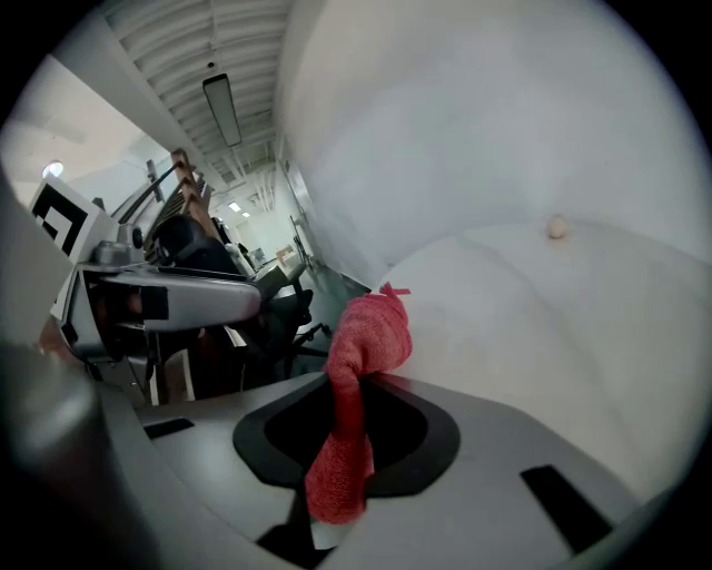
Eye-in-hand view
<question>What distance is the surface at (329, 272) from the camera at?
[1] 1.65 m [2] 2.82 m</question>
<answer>[2]</answer>
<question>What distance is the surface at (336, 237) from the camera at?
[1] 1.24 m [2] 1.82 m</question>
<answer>[2]</answer>
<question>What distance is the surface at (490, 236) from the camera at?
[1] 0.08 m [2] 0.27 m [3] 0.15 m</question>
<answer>[2]</answer>
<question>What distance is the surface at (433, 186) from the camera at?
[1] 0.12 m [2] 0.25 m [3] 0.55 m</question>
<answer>[3]</answer>
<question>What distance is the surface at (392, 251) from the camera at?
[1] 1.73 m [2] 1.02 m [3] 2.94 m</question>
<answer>[2]</answer>
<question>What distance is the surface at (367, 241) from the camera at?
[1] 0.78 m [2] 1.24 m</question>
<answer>[2]</answer>
